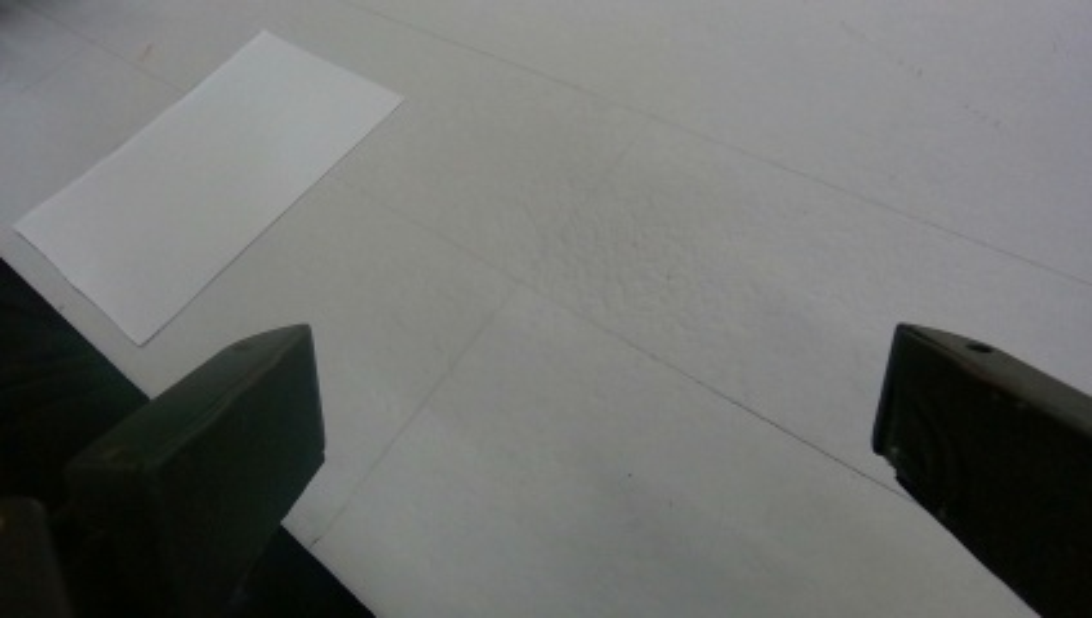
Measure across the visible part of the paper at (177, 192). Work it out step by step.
Actual size ≈ 14.8 cm
Endpoints: (77, 287), (319, 59)
Size in pixels = √((319 - 77)² + (287 - 59)²) = 332 px
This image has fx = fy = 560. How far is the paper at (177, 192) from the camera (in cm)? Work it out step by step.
Distance = focal length · actual size / size in pixels = 560 · 14.8 / 332 = 25.0 cm
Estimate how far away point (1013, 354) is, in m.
0.170
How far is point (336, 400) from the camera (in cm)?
18.9
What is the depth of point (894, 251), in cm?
19.1
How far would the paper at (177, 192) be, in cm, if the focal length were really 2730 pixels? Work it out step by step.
Distance = focal length · actual size / size in pixels = 2730 · 14.8 / 332 = 121.7 cm
